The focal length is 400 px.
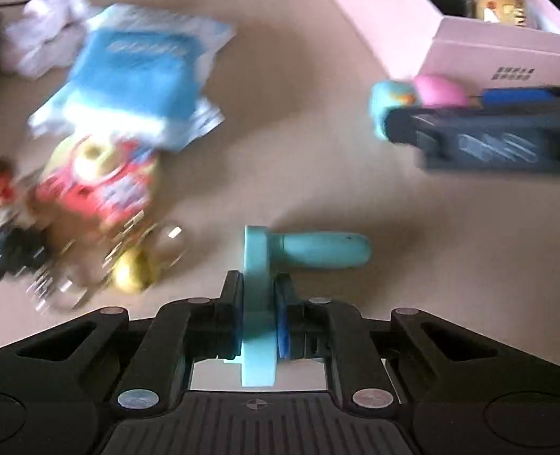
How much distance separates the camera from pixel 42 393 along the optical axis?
0.06 meters

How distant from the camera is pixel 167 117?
0.536 ft

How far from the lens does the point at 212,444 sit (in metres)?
0.05

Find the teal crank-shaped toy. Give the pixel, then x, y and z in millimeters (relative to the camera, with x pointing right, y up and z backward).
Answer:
[297, 257], at (7, -12, -166)

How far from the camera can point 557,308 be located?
18.9cm

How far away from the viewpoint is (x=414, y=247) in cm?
19.4

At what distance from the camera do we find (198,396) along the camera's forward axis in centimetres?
6.4

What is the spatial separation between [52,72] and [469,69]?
284mm

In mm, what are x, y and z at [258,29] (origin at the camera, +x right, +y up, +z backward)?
(-14, 142, -262)

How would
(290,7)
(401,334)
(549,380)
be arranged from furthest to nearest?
(290,7) > (401,334) > (549,380)

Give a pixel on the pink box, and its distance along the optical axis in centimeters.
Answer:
[456,36], 20.8 centimeters

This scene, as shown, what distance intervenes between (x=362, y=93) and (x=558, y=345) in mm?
197

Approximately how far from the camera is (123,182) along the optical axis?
0.16 m

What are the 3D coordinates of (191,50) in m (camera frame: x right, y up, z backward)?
(-0.043, 0.087, -0.180)

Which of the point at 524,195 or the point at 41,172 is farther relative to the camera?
the point at 524,195

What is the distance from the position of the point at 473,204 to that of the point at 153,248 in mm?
175

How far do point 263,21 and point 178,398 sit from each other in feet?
0.90

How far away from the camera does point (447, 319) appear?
17.8 centimetres

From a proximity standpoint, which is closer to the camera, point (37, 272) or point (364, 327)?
point (364, 327)
